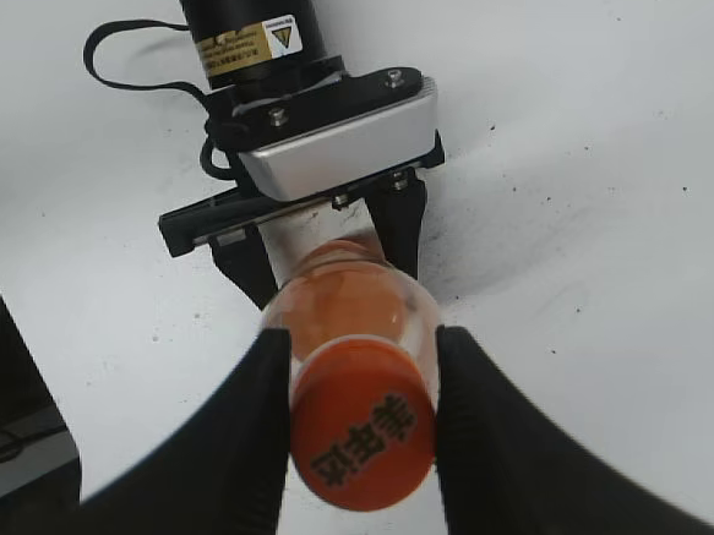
(1) Find the depth of the spot at column 441, row 523. Tell me briefly.
Solution: Roughly 359 millimetres from the viewpoint.
(2) At what distance from the camera does the cap seen at column 365, row 437 appear? Tell me briefly.
Solution: 106 millimetres or so.
(3) Checking: how far is the spot at column 606, row 267 from my camera right now? Tell me briefly.
Solution: Looks like 345 millimetres.
(4) What is the distance between the camera and the spot at column 601, row 369? Tell me briefly.
Solution: It's 350 millimetres away.
(5) Please compute the straight-line distance between the cap seen at column 365, row 437 and the spot at column 612, row 279. Tell me briefly.
Solution: Straight line: 282 millimetres.
(6) Compute the depth of the spot at column 372, row 27 in camera coordinates. Tell me briefly.
Solution: Around 336 millimetres.
(7) Give me the range from the camera to the spot at column 120, row 207. Tell me briefly.
Solution: Maybe 348 millimetres.
